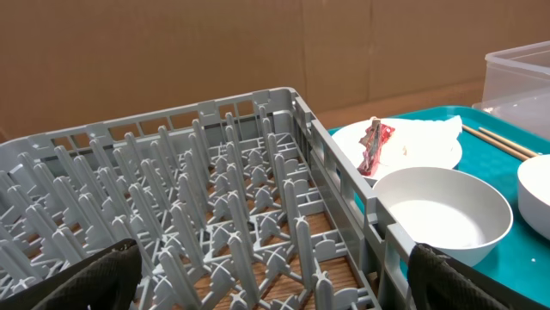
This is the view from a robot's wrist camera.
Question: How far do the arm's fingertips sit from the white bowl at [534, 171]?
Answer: 36.5 cm from the fingertips.

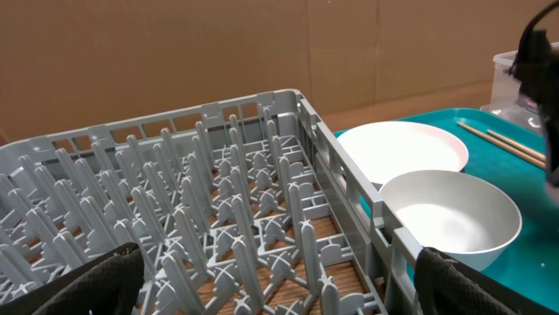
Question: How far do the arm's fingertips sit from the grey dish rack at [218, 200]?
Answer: 30.2 cm from the fingertips.

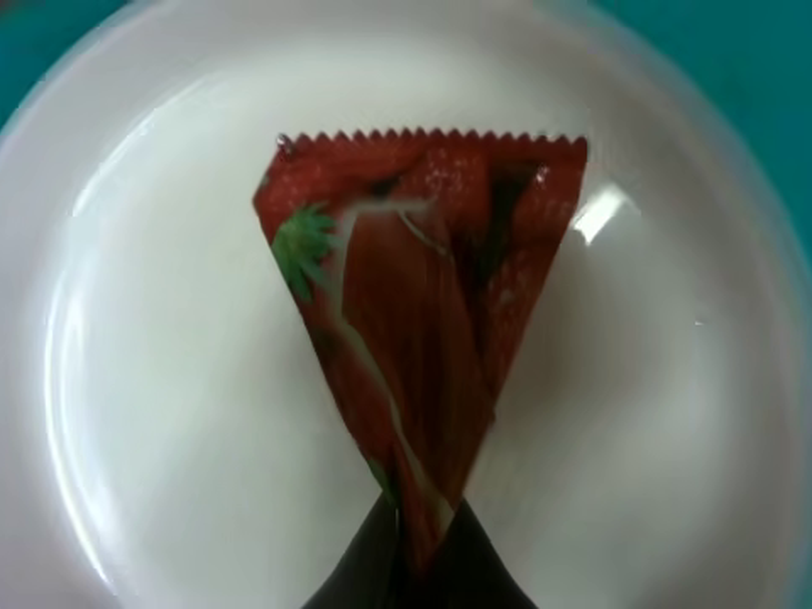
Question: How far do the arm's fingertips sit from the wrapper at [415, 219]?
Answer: 5.3 cm from the fingertips.

